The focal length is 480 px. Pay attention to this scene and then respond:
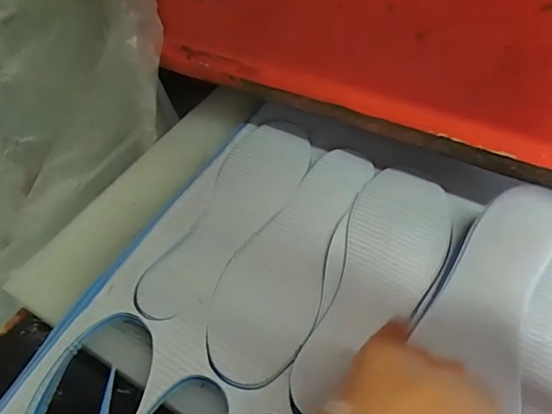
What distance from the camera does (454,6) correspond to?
1.228 ft

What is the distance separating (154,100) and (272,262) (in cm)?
25.9

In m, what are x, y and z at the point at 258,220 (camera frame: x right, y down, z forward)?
(-0.017, 0.013, 0.467)

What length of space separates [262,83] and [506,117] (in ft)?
0.82

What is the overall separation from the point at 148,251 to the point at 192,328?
9.2cm

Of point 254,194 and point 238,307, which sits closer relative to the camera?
point 238,307

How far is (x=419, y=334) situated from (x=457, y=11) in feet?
0.85

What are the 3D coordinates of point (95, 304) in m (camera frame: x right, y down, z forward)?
(-0.163, 0.088, 0.430)

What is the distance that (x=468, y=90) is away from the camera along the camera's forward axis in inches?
16.05

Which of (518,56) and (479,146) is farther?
(479,146)

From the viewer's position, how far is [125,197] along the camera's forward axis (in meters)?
0.54

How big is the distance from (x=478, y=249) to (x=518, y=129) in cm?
10.4

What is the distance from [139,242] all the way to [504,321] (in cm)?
32.9

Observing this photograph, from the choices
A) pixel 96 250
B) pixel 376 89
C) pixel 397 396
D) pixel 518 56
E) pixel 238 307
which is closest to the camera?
pixel 397 396

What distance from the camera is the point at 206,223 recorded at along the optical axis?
0.47 metres

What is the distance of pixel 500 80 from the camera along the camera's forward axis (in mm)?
386

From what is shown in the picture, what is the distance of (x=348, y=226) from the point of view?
1.503 ft

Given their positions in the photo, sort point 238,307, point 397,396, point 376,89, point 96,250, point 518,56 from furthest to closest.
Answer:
point 96,250 → point 376,89 → point 238,307 → point 518,56 → point 397,396

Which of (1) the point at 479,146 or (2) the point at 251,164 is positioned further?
(2) the point at 251,164

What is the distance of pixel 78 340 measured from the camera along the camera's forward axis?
42.1 cm

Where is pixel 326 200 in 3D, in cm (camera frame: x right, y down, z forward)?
(5.1, -0.6, 48.0)

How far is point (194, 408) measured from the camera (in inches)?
15.61

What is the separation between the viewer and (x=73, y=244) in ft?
1.66
